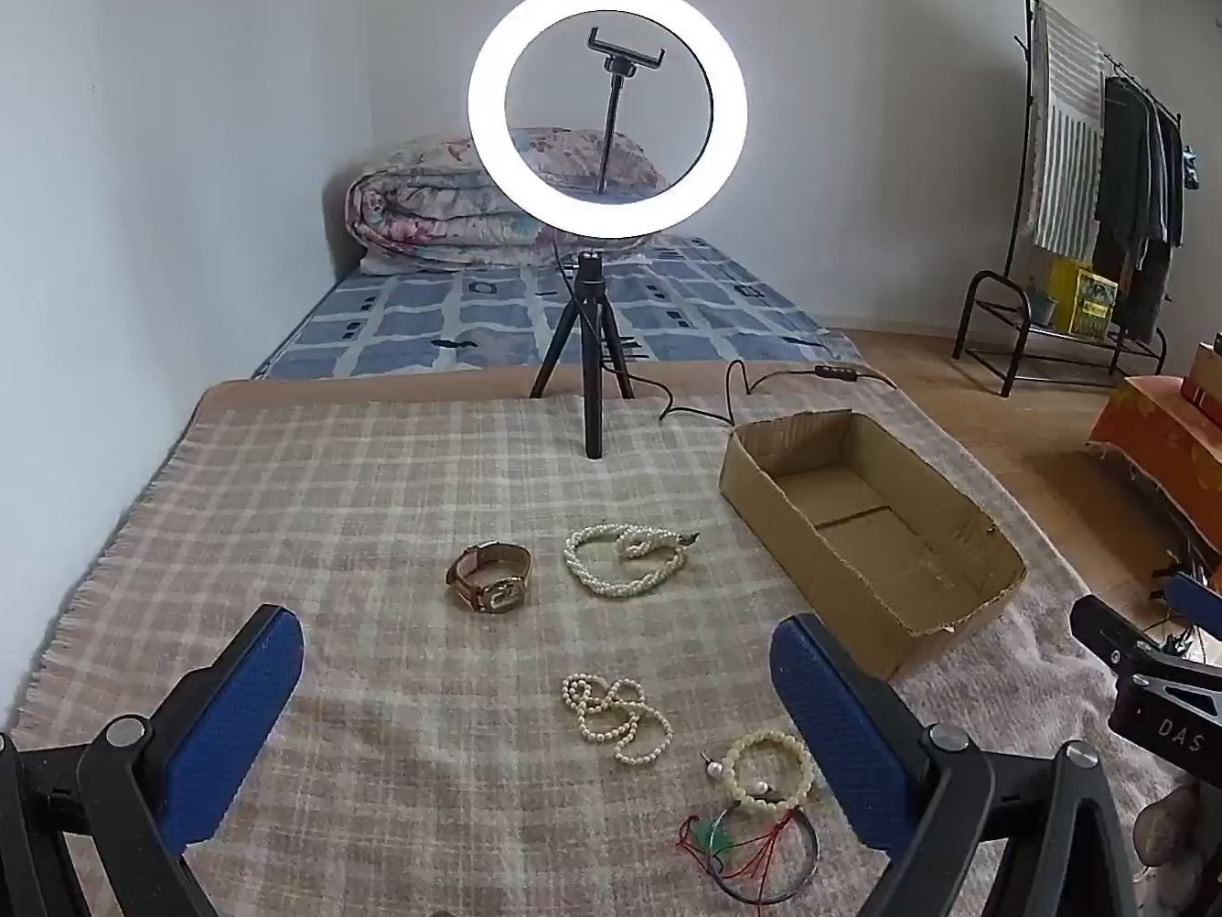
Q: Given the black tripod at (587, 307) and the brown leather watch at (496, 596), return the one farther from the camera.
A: the black tripod
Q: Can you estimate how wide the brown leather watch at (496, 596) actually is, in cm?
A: 6 cm
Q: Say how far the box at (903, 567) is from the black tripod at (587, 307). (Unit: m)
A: 0.39 m
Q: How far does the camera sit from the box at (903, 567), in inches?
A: 16 in
